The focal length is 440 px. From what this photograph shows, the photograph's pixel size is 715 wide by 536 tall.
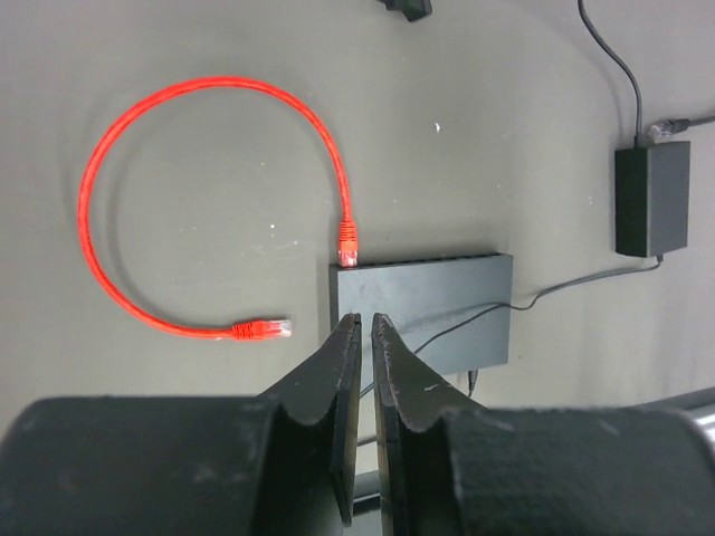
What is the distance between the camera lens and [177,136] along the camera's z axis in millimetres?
293

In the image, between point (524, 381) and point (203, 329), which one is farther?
point (524, 381)

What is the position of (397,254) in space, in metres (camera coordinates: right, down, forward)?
(0.028, -0.012, 0.366)

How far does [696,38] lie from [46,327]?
2.080 ft

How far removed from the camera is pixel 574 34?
0.390m

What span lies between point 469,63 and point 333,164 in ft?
0.477

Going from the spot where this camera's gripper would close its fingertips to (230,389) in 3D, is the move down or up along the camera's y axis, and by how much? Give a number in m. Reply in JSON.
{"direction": "down", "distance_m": 0.074}

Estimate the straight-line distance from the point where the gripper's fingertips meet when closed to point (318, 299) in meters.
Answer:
0.203

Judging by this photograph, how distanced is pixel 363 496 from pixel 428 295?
20.4 centimetres

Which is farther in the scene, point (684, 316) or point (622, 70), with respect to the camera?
point (684, 316)

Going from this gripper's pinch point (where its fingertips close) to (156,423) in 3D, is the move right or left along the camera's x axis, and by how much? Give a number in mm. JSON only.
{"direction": "left", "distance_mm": 17}

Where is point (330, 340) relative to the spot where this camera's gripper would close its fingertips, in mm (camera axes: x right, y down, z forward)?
(-10, 0, -31)

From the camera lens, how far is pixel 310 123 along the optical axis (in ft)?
1.057

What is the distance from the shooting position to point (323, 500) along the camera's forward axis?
2.52 inches

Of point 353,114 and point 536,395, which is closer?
point 353,114

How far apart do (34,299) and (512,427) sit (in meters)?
0.336

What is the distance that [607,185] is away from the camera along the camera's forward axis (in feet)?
1.419

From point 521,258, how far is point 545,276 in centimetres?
3.7

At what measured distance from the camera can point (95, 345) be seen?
0.298 m

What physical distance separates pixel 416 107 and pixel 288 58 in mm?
105

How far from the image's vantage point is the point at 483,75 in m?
0.365

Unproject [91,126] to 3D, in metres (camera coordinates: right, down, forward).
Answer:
(-0.173, -0.091, 0.275)

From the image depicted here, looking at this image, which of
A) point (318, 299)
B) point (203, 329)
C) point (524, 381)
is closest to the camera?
point (203, 329)

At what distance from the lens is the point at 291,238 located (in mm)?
333

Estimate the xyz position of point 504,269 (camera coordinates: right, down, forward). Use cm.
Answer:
(12.2, 0.1, 37.7)

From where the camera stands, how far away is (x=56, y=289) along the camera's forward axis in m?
0.284

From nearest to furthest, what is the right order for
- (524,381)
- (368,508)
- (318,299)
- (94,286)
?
1. (94,286)
2. (318,299)
3. (368,508)
4. (524,381)
